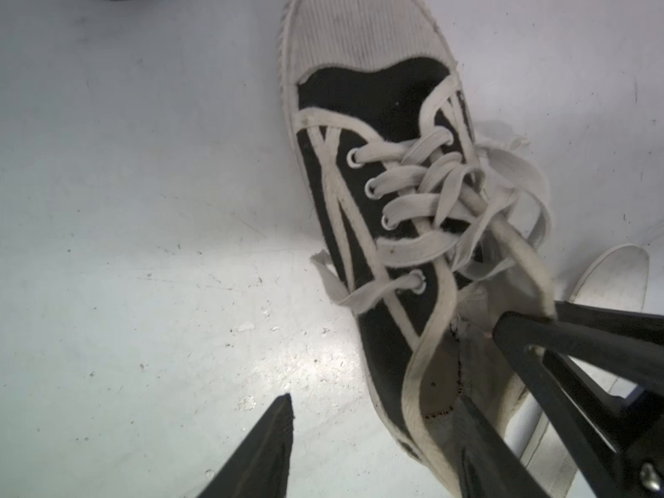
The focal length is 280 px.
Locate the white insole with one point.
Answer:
[614,276]

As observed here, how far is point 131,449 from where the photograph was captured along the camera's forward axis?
0.178 metres

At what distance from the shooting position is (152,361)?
17.1cm

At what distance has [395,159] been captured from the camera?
119 mm

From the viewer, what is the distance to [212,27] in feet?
0.485

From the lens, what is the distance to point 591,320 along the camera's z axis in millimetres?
107

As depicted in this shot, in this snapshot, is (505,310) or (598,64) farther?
(598,64)

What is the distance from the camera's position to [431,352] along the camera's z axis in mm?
102

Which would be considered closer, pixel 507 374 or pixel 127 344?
pixel 507 374

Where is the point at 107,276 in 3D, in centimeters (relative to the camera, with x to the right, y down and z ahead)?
(-11.6, 1.3, 16.1)

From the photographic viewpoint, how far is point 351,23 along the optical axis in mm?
125

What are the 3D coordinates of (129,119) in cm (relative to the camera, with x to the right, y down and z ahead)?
(-9.9, -6.0, 15.1)

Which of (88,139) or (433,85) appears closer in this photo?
(433,85)

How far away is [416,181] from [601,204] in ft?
0.595

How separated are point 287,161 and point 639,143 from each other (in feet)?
0.842

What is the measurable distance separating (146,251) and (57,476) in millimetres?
131

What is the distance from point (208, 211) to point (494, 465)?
0.159 metres

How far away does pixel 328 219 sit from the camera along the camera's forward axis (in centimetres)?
12.8
